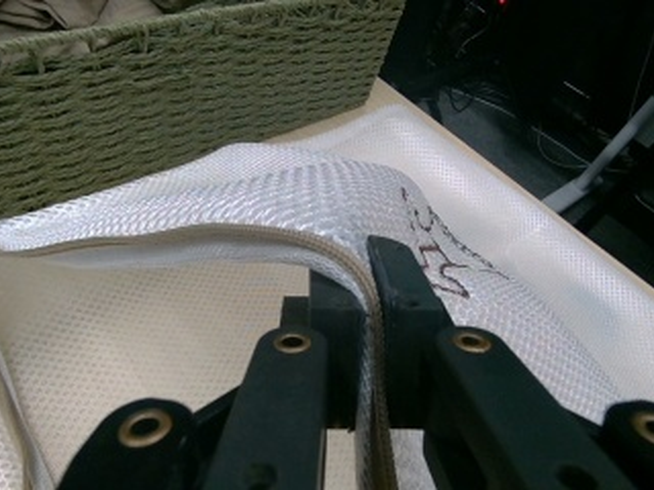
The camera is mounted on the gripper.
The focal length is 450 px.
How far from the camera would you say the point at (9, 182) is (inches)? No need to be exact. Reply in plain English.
The point at (9, 182) is at a depth of 10 inches.
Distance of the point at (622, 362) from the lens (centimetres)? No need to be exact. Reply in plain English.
Looking through the camera, the point at (622, 362) is about 32 centimetres away.
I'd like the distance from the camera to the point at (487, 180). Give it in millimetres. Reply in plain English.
The point at (487, 180) lies at roughly 399 millimetres from the camera.
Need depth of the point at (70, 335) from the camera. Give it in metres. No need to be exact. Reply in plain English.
The camera sees the point at (70, 335) at a depth of 0.24 metres.
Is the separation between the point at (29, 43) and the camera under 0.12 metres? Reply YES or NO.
NO
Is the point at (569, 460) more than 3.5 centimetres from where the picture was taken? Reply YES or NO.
YES
